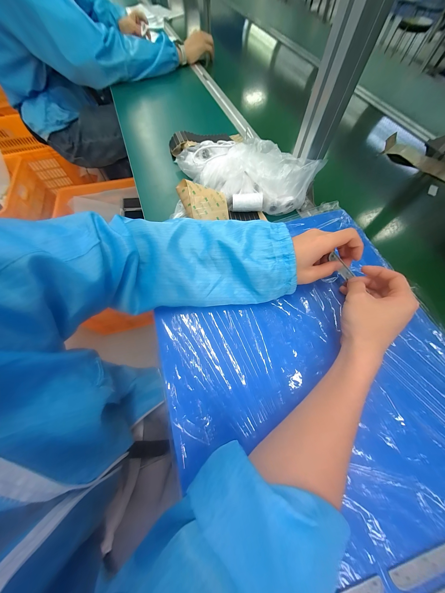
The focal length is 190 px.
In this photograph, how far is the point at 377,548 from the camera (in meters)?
0.189

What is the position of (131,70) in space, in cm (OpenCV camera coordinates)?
(-30.7, -75.9, 63.9)

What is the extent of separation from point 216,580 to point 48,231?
0.352 meters

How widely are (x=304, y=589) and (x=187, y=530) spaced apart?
89 mm

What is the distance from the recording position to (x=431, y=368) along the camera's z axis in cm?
25.5

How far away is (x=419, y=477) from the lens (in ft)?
0.681

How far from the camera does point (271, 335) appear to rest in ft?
0.923

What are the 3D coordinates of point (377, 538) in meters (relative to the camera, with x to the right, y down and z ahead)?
(0.156, 0.244, 0.191)

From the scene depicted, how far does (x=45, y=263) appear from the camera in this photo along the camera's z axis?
181mm

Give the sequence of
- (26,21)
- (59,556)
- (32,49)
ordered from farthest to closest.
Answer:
1. (32,49)
2. (26,21)
3. (59,556)

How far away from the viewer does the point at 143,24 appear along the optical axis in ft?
2.406

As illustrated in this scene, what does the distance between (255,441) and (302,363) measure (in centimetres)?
11.2

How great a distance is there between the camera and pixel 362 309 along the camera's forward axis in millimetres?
230

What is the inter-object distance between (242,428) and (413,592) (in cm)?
20.0

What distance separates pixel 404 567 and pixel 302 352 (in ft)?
0.692

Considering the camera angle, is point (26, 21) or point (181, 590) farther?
point (26, 21)

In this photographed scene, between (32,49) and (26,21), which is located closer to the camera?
(26,21)

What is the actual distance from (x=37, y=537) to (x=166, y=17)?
182.0cm

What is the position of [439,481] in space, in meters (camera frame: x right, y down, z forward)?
(0.238, 0.202, 0.208)

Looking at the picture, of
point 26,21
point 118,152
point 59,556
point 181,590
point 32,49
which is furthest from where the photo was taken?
point 118,152

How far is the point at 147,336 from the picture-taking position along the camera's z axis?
3.311 ft

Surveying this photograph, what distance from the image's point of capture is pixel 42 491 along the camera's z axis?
0.160m

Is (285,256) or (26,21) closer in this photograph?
(285,256)
